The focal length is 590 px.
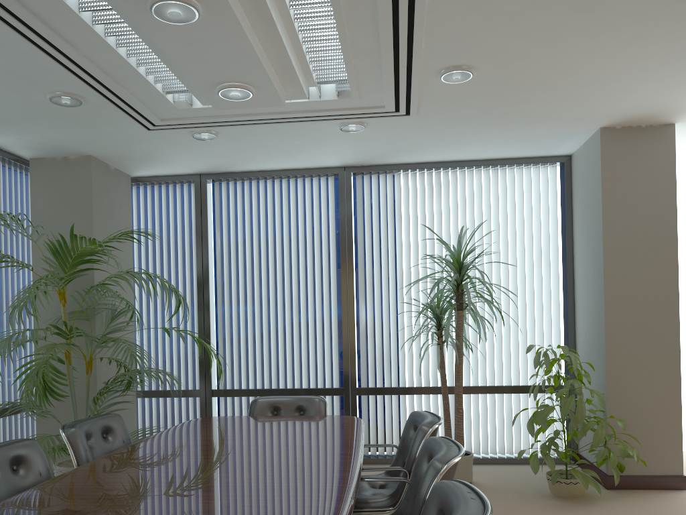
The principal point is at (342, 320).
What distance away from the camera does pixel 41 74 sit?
3662mm

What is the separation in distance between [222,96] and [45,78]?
1174mm

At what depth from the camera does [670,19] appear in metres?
3.16

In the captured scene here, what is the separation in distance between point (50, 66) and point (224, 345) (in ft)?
10.9

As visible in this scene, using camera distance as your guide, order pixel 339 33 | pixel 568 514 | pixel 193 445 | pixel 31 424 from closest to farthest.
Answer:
1. pixel 339 33
2. pixel 193 445
3. pixel 568 514
4. pixel 31 424

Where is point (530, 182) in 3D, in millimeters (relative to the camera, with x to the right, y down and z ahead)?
(1888, -1389, 5937)

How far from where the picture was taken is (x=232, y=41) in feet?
9.53

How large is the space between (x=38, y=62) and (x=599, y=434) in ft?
15.2

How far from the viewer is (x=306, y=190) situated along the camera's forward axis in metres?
6.19

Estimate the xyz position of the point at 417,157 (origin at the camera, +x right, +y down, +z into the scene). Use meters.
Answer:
(0.73, -1.59, 5.77)

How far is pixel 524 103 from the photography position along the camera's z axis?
4.36 metres

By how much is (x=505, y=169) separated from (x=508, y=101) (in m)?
1.70

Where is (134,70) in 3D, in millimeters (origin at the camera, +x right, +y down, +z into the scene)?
(-1276, -1526, 3614)

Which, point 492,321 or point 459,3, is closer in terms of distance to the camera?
point 459,3

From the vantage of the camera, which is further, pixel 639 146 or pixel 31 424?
pixel 31 424

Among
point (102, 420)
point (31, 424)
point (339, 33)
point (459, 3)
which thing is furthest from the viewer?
point (31, 424)

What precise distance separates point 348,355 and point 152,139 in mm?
2723

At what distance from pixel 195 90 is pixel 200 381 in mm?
3288

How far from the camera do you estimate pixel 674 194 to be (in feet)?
16.1

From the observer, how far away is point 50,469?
11.0ft

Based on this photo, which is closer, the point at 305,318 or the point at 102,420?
the point at 102,420

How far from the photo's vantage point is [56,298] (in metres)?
5.45

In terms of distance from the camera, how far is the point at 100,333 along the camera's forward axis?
474 centimetres
